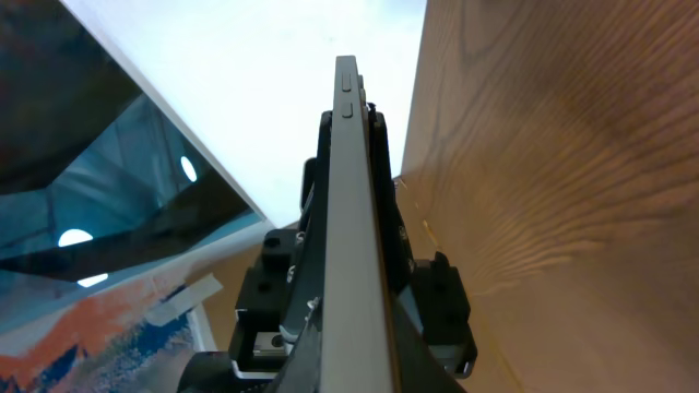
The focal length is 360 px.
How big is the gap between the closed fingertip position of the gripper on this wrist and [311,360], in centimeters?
2.9

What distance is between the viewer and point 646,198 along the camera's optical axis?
274 millimetres

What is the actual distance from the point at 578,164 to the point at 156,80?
0.452 meters

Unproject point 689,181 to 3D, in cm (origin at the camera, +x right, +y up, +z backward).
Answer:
(23.4, 0.9, -23.9)

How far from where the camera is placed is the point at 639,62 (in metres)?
0.237

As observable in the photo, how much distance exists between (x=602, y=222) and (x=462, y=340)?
0.889 feet

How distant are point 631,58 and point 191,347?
0.870 m

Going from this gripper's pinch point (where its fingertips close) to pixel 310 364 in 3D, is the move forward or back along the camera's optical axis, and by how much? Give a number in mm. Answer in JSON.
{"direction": "back", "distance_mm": 29}

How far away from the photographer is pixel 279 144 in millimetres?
593

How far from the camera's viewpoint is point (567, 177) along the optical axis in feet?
1.143

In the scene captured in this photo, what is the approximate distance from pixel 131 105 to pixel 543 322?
2.129 feet

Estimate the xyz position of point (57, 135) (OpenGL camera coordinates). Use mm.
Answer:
(-383, 78, -465)

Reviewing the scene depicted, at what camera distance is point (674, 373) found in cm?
32.4

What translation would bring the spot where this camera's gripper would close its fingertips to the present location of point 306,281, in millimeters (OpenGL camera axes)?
(-13, 5, -27)

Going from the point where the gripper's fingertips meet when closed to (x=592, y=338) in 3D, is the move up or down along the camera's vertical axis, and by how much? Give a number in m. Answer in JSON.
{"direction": "down", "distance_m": 0.138}

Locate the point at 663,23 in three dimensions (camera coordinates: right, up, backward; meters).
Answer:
(0.193, 0.104, -0.214)

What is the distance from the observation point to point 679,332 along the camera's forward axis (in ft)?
0.979

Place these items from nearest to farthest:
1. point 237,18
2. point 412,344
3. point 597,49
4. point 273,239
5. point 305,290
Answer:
point 412,344, point 305,290, point 273,239, point 597,49, point 237,18

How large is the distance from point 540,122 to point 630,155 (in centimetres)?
9.4

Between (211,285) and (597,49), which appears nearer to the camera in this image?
(597,49)

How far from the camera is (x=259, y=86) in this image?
466mm

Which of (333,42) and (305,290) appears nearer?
(305,290)

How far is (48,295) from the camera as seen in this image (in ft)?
2.675

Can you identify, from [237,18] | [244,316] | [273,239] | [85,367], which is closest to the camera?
[244,316]

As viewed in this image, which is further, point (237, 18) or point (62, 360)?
point (62, 360)

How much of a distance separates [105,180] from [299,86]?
0.358 m

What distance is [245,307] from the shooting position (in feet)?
0.513
